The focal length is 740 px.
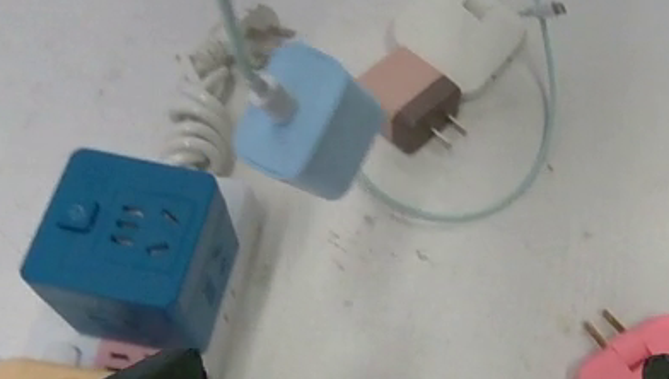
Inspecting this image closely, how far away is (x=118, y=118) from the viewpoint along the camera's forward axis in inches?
16.93

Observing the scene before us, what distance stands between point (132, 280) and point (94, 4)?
24.7 cm

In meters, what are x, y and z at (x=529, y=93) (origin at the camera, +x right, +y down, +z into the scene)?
(0.114, -0.056, 0.427)

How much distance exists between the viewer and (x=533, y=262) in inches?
14.62

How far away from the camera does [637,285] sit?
361 millimetres

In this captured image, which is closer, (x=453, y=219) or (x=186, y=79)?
(x=453, y=219)

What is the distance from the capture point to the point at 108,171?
30.5cm

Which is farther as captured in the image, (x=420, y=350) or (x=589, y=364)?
(x=420, y=350)

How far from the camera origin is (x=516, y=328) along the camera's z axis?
0.35m

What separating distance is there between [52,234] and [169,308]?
53 mm

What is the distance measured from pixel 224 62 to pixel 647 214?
24.8cm

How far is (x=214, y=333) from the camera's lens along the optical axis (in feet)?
1.13

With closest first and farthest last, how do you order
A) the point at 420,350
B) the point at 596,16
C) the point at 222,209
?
the point at 222,209 < the point at 420,350 < the point at 596,16

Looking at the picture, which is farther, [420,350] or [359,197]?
[359,197]

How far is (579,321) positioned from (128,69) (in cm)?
28.6

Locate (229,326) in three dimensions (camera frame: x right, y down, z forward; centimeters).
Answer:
(-4.9, 6.6, 36.0)

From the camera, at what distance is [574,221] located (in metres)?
0.38

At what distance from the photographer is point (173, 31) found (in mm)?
460

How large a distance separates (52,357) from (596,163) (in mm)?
295

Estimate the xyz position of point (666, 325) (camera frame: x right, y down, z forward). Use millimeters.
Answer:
(160, 64, 334)

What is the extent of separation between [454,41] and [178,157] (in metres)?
0.16

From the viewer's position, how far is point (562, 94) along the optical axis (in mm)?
425

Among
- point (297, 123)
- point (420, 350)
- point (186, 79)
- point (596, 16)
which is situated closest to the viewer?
point (297, 123)
